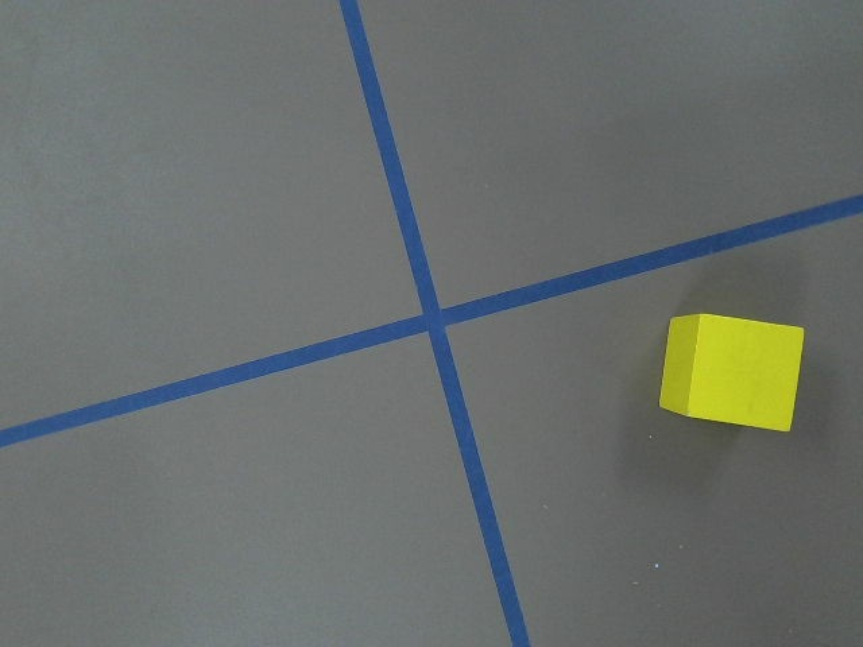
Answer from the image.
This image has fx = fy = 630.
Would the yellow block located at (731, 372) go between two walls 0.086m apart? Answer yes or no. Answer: Yes
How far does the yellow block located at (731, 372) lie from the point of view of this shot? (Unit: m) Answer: 0.300m
